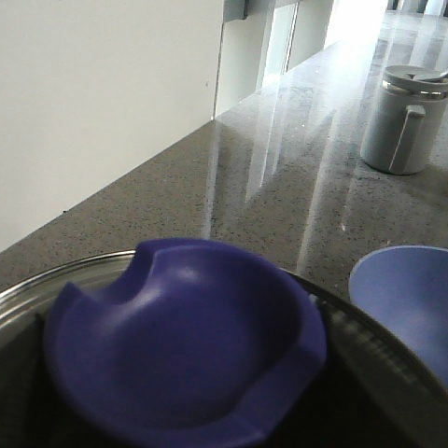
[request] whats the distance to the blue bowl @ column 195, row 352 from the gripper fingers
Use centimetres.
[reply] 1.5 cm.
